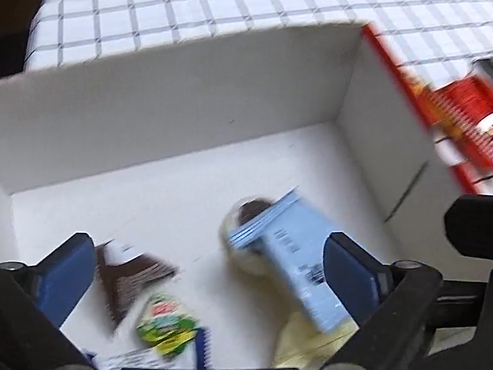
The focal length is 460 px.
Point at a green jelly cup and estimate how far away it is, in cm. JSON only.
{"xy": [165, 321], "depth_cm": 25.0}
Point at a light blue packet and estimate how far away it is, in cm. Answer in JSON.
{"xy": [292, 250], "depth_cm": 23.7}
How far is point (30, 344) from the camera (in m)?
0.07
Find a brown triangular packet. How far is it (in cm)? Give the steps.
Location: (132, 274)
Edges: (99, 245), (141, 291)
Size in the image = √((141 - 99)² + (291 - 245)²) = 62 px
True size ≈ 3.6 cm
Distance = focal length × true size / size in the image = 460 × 3.6 / 62 = 26.7 cm
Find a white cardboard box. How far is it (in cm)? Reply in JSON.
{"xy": [165, 114], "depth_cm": 31.0}
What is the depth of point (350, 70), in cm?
32.0
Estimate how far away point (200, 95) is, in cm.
30.6
